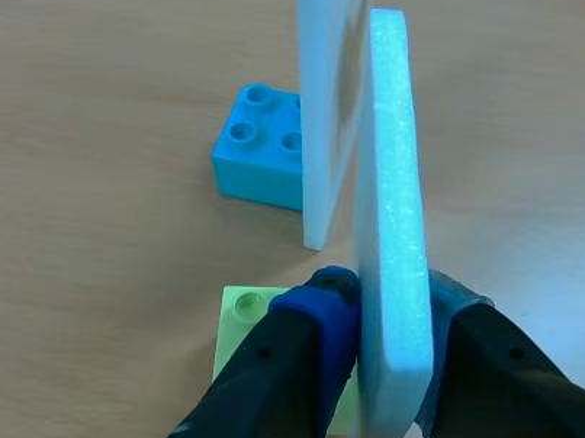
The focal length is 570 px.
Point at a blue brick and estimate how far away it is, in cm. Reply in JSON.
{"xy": [259, 150], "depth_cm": 16.3}
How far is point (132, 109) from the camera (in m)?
0.20
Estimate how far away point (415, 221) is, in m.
0.11
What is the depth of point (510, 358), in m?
0.11
